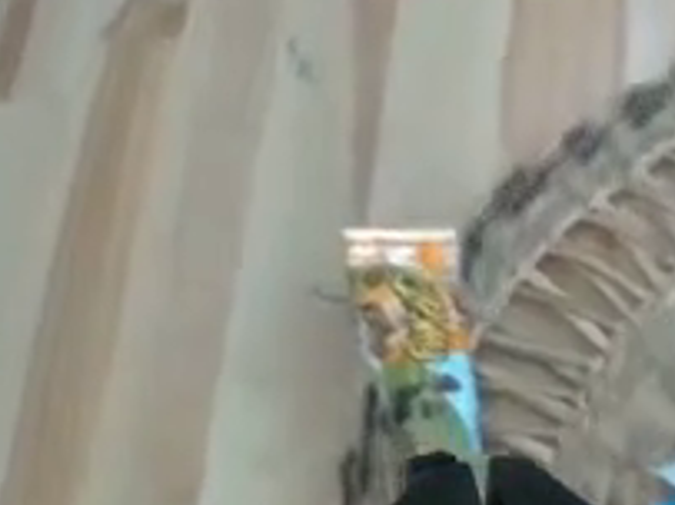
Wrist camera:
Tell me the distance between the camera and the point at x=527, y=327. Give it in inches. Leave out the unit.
13.4
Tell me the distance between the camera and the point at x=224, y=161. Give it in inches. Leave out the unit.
16.3
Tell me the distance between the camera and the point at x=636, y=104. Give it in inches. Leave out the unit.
14.4
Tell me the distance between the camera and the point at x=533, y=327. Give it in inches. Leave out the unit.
13.3
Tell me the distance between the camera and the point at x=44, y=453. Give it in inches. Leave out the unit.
14.9
